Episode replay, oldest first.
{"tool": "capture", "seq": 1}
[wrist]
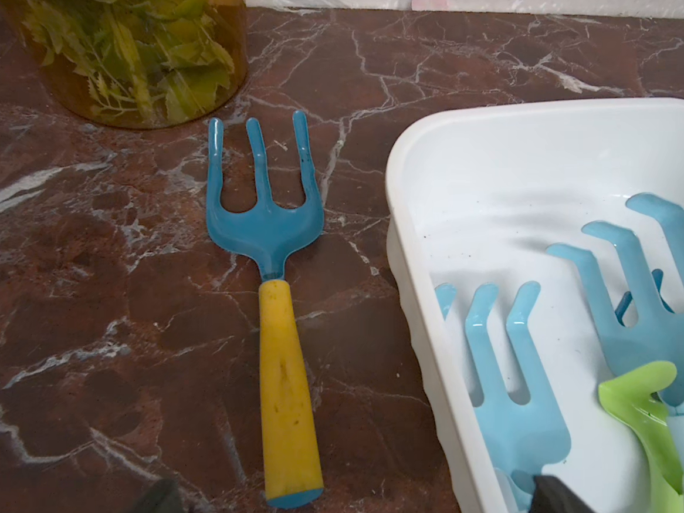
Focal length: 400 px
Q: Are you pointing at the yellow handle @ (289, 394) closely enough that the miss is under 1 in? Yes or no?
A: No.
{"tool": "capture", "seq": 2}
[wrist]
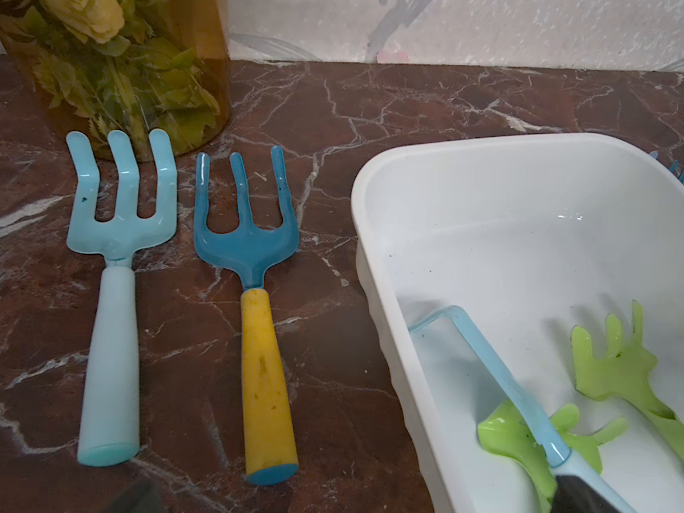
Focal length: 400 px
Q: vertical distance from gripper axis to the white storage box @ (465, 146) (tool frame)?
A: 1.5 in up relative to the gripper axis.
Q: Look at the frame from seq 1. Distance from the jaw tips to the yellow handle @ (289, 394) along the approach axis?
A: 3.0 in from the fingertips.
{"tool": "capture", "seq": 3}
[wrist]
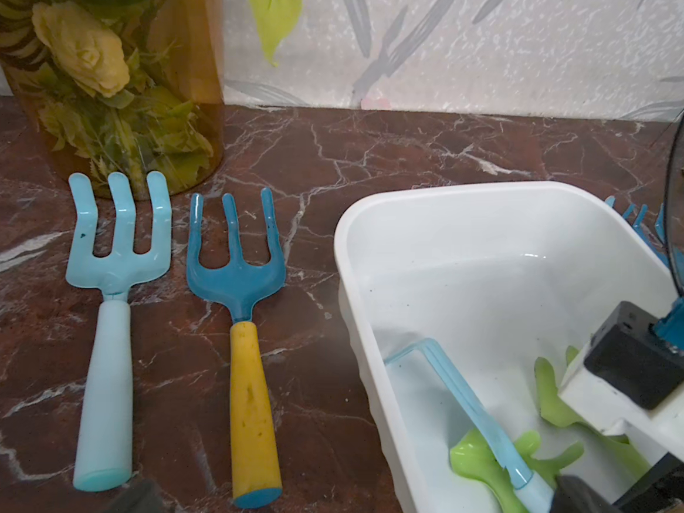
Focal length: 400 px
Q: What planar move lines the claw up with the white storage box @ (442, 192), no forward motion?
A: Just 2.5 in to the right and 0.2 in up.
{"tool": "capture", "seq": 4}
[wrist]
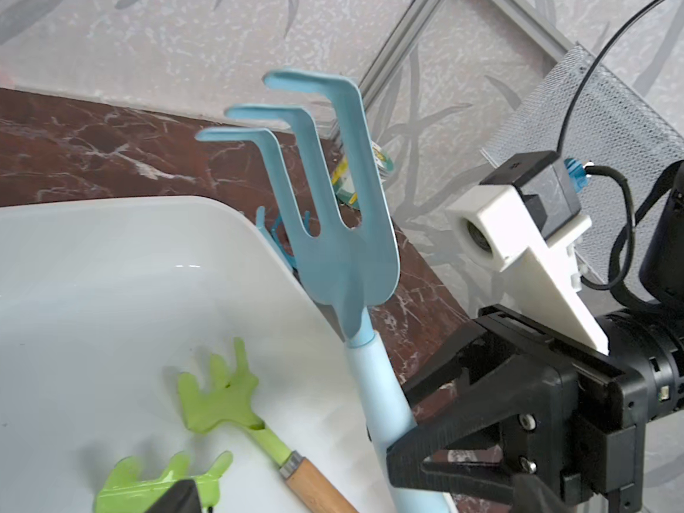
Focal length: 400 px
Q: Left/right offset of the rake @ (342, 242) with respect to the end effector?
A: 0.2 in to the left, approximately.
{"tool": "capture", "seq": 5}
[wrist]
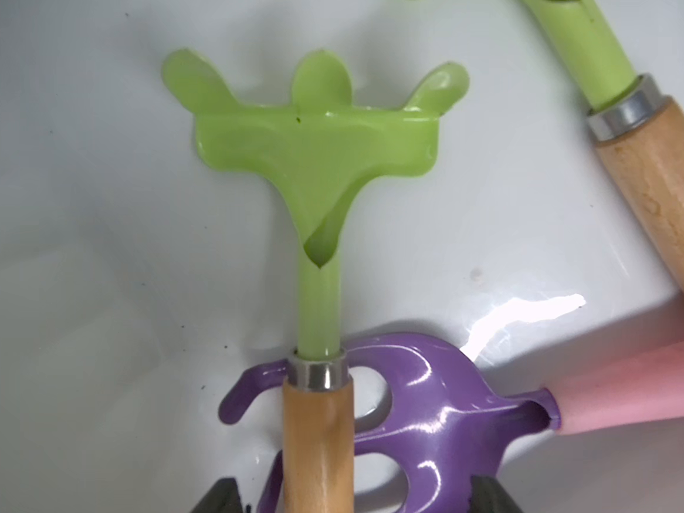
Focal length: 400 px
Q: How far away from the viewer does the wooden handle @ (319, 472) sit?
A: I'd say 4.6 in.
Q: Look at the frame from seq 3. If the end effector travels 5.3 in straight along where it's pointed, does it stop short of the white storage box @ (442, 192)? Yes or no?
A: Yes.
